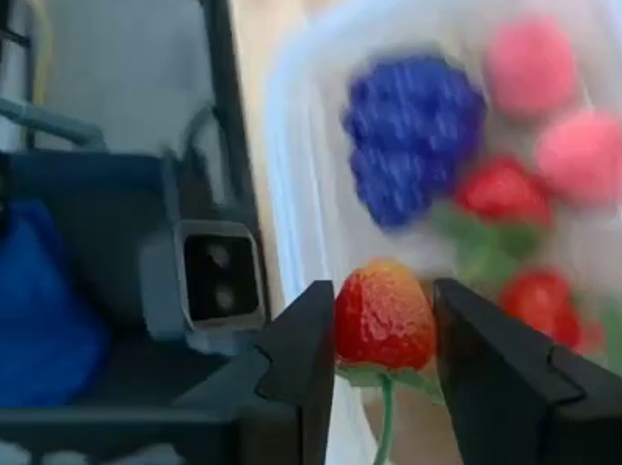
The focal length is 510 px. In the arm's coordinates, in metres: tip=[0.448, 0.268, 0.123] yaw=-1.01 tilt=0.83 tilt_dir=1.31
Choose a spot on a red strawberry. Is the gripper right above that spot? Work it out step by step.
Red strawberry: pixel (383, 318)
Where the gripper would land: (386, 302)
Error right in the image ≈ 0.003 m
Error up in the image ≈ -0.003 m
Image right, in the arm's axes = (cos(yaw), sin(yaw)) = (cos(-1.01), sin(-1.01)) = (0.532, -0.847)
Image up, in the arm's axes = (-sin(yaw), cos(yaw)) = (0.847, 0.532)
Move = error right × image right + error up × image up = 0.003 × (0.532, -0.847) + (-0.003) × (0.847, 0.532) = (-0.001, -0.004) m
New position = tip + move = (0.448, 0.268) + (-0.001, -0.004) = (0.447, 0.264) m
Distance to move = √((-0.001)² + (-0.004)²) = 0.004 m
Lined up (within 0.02 m)? 0.004 < 0.02, so yes
